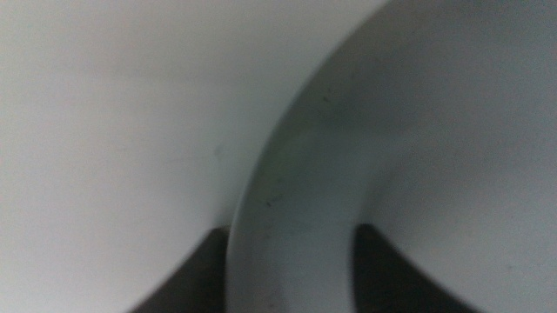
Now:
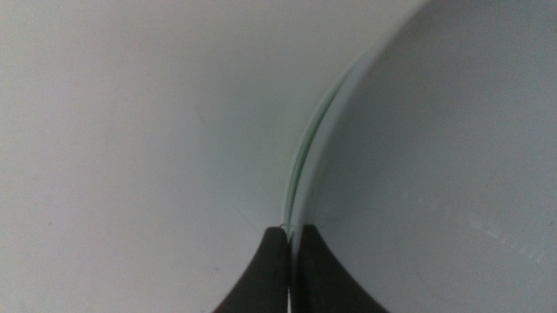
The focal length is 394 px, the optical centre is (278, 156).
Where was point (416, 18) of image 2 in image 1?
out of view
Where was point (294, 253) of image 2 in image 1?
on the gripper
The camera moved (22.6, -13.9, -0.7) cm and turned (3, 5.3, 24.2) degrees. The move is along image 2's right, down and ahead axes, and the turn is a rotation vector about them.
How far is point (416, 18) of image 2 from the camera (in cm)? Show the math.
In image 1: out of view, so can't triangulate
Estimated depth ≈ 18.9 cm
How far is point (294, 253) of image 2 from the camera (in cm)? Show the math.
In image 1: it moves with the camera, so can't triangulate
Estimated depth ≈ 11.1 cm
